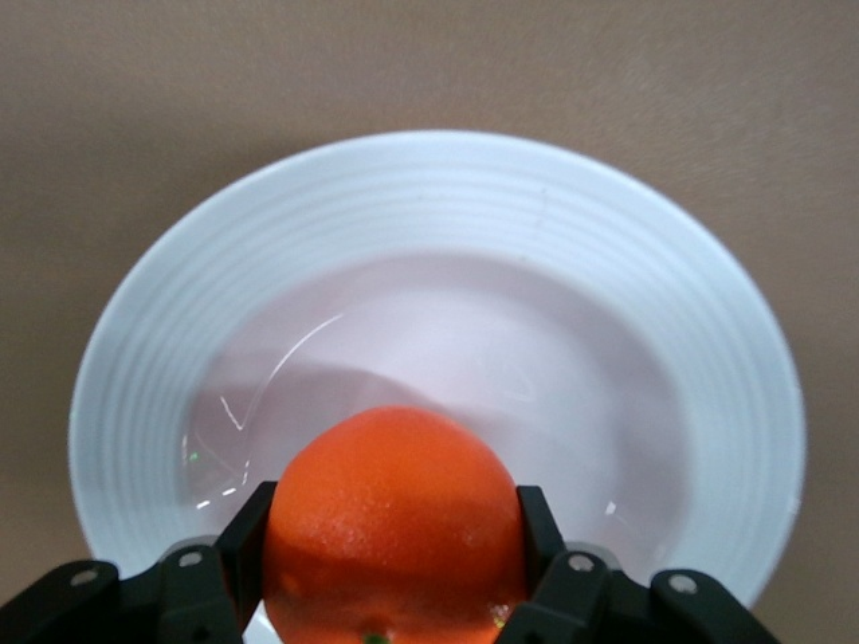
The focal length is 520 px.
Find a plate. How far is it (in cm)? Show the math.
Position in the image: (443, 203)
Edge pixels: (89, 344), (796, 377)
Size in the image = sqrt((796 - 89)^2 + (377 - 344)^2) = 708 px
Actual size: about 19.7 cm
Depth = focal length * actual size / size in the image = 520 * 19.7 / 708 = 14.5 cm
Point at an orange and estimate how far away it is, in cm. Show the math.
Position in the image: (392, 525)
Edge pixels: (267, 525), (521, 525)
Size in the image = 521 - 267 = 254 px
Actual size: about 6.2 cm
Depth = focal length * actual size / size in the image = 520 * 6.2 / 254 = 12.7 cm
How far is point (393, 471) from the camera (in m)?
0.125
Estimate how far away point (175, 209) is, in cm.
15.9
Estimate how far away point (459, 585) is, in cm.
11.6
